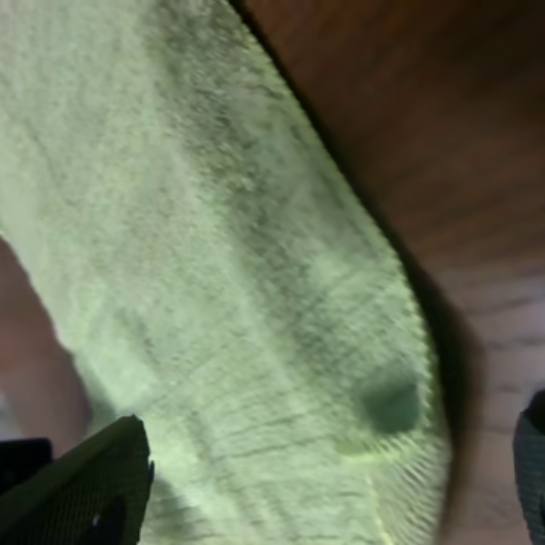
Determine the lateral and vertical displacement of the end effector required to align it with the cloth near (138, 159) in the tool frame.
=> 6.0cm left and 3.8cm up.
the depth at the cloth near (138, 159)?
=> 15.8cm.
